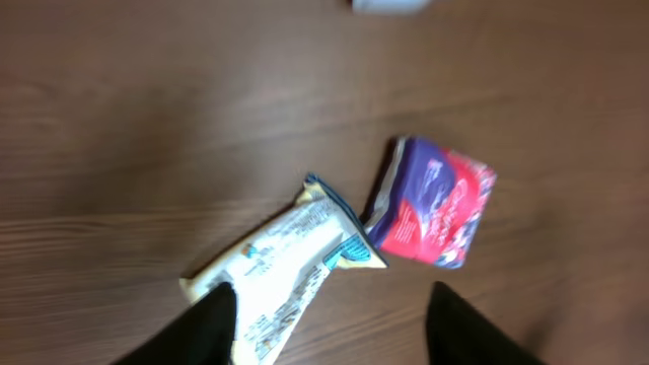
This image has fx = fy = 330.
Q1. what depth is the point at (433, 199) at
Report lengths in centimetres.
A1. 36.3 cm

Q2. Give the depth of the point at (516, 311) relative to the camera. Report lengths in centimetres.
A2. 50.9 cm

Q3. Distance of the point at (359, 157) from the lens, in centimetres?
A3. 39.5 cm

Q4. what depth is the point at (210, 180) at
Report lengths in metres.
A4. 0.351 m

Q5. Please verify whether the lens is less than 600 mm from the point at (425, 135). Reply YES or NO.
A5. YES

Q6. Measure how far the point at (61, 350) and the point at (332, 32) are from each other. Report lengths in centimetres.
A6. 43.7 cm

